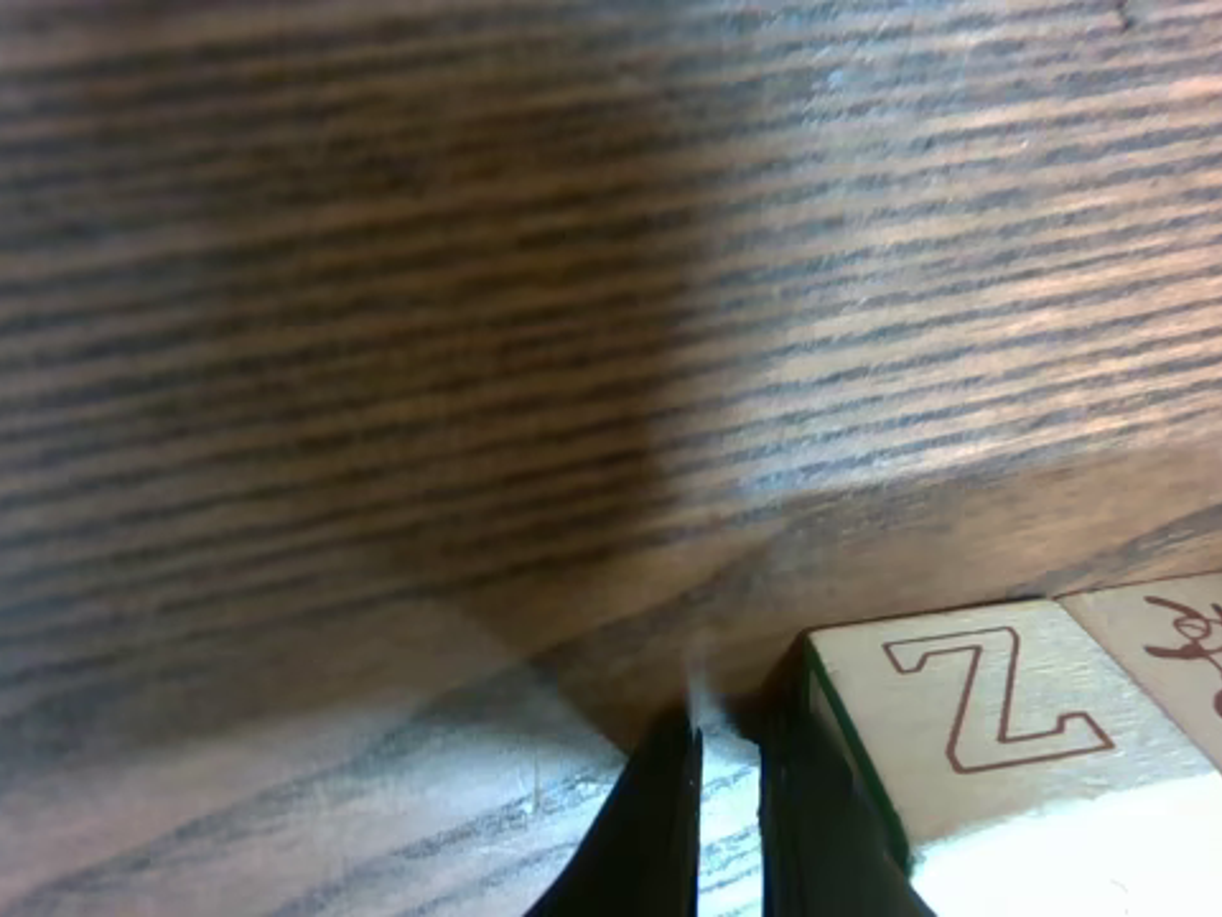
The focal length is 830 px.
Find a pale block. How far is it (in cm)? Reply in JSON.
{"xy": [1052, 793], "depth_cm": 7.2}
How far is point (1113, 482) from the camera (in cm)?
9.3
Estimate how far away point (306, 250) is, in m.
0.07
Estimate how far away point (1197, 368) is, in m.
0.09
